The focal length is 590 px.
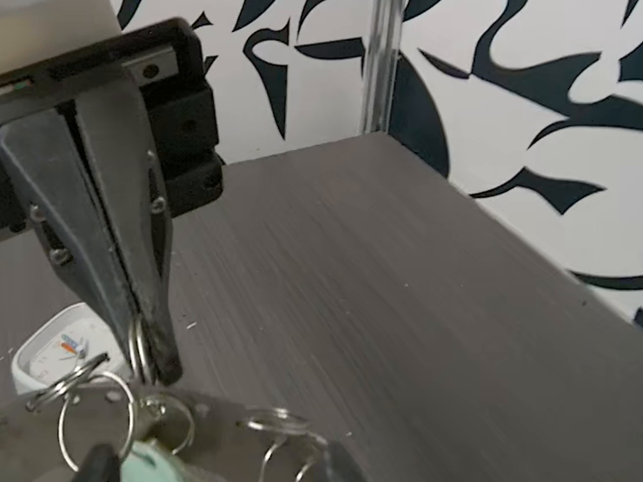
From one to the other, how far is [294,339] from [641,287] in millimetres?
336

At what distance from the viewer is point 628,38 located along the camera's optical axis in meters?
0.565

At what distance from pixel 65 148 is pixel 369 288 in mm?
458

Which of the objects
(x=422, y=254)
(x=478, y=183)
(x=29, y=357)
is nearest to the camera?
(x=29, y=357)

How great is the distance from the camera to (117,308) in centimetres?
15.0

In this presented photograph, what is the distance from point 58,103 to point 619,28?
1.822 feet

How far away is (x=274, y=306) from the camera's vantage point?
1.862ft

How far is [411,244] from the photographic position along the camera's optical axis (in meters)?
0.662

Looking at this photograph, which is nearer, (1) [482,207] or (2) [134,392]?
(2) [134,392]

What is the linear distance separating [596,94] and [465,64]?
0.574 ft

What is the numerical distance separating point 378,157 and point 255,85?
19.3cm

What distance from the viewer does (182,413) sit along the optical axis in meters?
0.144

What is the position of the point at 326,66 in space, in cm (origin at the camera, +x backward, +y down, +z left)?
(-83.7, -23.9, -0.3)

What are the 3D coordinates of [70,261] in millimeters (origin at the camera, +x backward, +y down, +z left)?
(-192, 7, 86)

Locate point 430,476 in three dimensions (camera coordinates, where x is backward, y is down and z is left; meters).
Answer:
(-0.456, 0.148, -0.070)

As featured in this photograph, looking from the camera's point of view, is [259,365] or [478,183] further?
[478,183]

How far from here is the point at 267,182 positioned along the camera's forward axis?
0.731 metres

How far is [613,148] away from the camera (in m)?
0.608

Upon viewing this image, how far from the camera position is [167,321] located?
155 mm

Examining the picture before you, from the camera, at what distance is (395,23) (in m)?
0.827

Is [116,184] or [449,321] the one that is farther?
[449,321]

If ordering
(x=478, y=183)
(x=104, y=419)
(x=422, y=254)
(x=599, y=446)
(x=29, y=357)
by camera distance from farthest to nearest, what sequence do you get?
(x=478, y=183) → (x=422, y=254) → (x=599, y=446) → (x=29, y=357) → (x=104, y=419)

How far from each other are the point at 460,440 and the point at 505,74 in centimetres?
39.5
